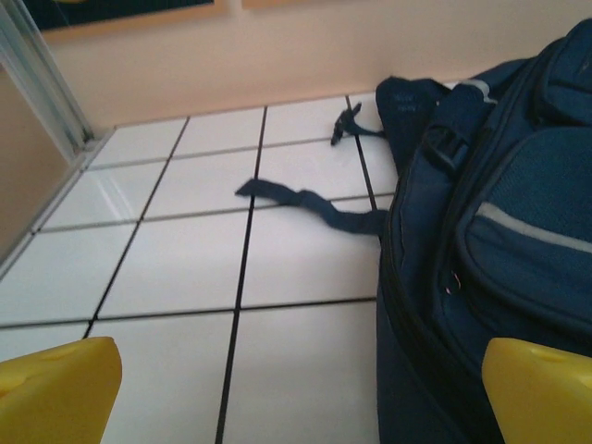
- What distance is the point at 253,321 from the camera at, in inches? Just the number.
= 8.8
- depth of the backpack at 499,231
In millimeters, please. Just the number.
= 169
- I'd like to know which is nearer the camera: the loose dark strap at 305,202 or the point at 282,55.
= loose dark strap at 305,202
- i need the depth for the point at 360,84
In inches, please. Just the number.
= 18.3
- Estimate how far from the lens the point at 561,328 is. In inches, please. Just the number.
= 5.4
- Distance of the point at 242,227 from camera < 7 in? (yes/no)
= No
